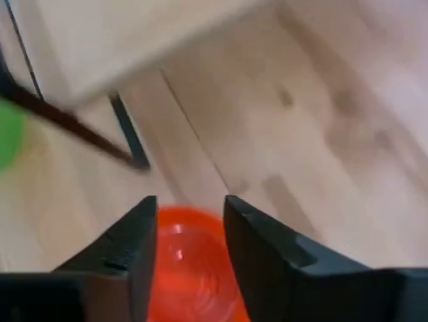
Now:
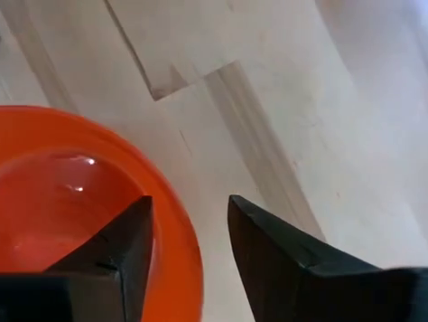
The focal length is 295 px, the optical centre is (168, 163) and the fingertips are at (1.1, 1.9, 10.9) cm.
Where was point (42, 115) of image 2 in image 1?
[169, 209]
